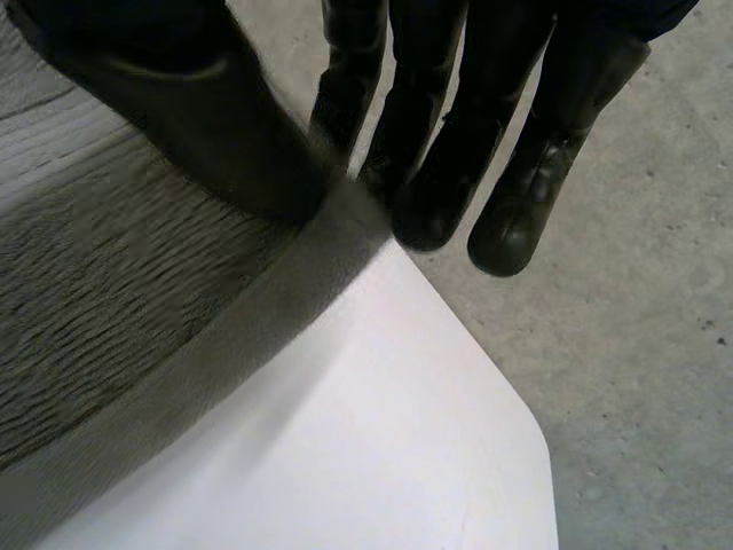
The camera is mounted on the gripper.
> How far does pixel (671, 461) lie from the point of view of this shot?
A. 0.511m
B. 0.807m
A
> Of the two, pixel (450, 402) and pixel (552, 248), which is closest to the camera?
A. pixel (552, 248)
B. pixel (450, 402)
B
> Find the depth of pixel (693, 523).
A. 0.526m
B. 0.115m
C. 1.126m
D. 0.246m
A
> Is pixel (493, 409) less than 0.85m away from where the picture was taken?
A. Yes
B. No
A
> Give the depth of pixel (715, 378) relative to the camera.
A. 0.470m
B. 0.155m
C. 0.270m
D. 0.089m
A
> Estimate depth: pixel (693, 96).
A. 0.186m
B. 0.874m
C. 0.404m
C
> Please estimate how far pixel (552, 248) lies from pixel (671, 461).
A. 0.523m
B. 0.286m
B
